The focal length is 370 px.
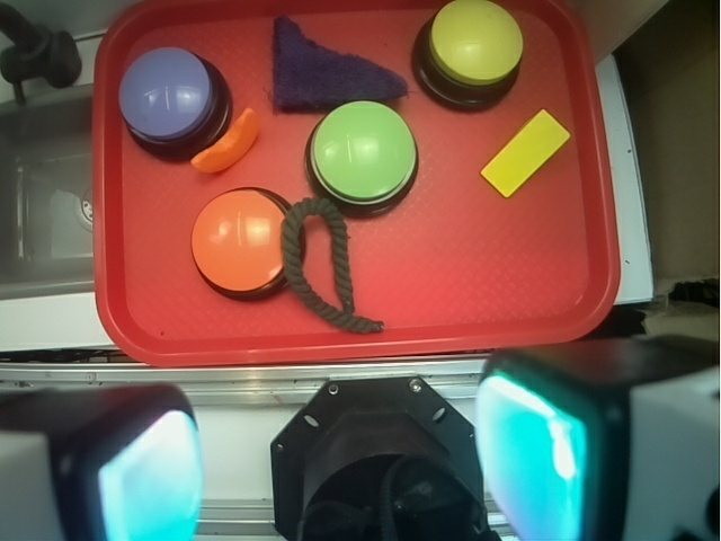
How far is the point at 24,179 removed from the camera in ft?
0.97

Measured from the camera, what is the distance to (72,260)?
11.51 inches

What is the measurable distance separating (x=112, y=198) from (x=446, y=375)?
29.5 cm

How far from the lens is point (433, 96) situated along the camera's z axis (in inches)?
11.37

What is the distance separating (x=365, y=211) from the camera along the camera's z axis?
0.912ft

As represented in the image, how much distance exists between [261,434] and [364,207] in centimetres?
19.0

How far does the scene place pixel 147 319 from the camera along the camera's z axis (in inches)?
11.33

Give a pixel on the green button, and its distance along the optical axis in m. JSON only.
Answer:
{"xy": [363, 152], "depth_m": 0.258}

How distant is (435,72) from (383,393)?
0.24 metres

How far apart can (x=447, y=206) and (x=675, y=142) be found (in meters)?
0.19

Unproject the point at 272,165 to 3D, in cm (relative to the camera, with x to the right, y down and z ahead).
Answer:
(-5.6, -8.7, 29.2)

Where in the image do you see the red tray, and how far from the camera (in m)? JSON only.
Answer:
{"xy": [497, 292], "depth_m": 0.290}

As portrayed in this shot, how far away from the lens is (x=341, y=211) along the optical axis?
28.2 cm

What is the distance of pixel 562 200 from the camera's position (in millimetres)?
294

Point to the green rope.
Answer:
(341, 257)

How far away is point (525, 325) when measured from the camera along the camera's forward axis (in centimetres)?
28.5

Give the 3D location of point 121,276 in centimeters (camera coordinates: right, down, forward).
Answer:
(-17.4, 0.1, 28.6)
